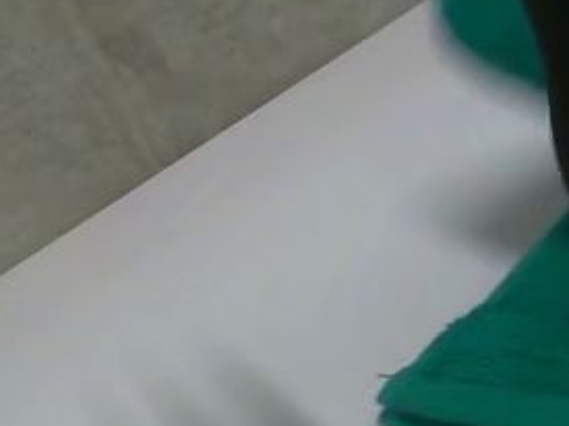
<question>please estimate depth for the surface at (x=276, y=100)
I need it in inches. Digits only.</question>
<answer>28.0</answer>
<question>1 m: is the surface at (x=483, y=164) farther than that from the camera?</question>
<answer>no</answer>
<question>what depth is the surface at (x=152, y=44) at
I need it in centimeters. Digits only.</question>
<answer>66.8</answer>
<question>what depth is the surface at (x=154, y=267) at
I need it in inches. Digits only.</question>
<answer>20.2</answer>
